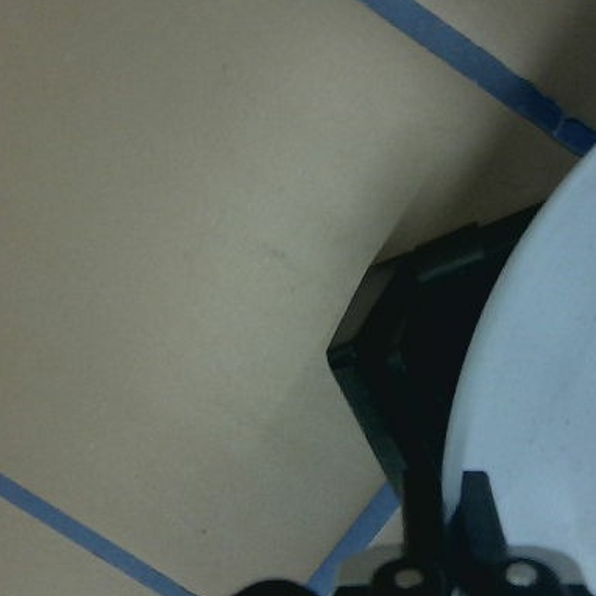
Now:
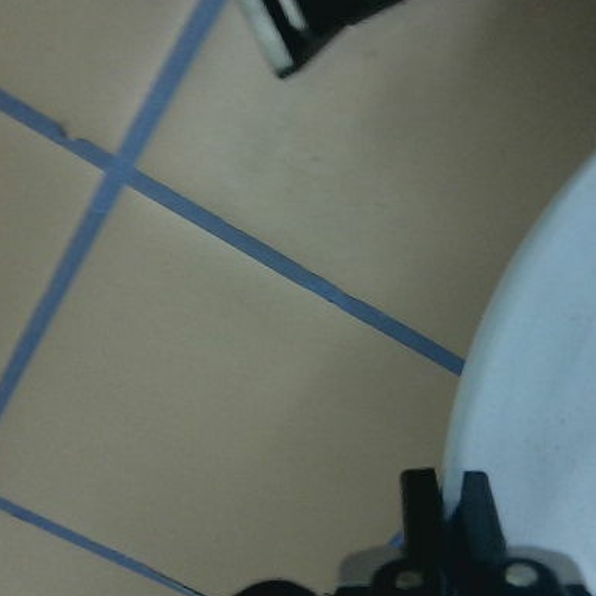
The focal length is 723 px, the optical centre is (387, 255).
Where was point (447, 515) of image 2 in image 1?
on the gripper
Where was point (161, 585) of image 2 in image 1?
out of view
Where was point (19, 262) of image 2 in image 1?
out of view
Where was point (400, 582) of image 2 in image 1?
on the gripper
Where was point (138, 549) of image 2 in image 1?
out of view
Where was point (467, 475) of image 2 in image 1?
on the gripper
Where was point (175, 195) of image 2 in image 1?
out of view
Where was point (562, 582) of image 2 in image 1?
on the gripper
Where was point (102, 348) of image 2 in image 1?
out of view
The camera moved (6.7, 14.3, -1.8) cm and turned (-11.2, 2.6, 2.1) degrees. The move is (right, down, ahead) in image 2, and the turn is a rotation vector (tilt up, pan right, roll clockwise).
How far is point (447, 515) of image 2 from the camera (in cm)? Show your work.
Same point in image 1: it moves with the camera, so can't triangulate
Depth ≈ 14.3 cm
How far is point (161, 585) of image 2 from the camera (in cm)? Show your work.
Same point in image 1: out of view, so can't triangulate
Depth ≈ 45.1 cm
